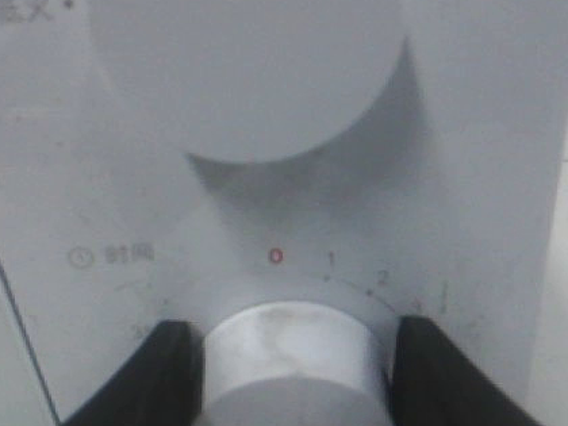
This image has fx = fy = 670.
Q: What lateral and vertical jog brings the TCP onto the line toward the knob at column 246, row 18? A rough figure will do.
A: left: 1 centimeter, then up: 6 centimeters
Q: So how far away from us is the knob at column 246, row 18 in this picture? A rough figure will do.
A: about 8 centimeters
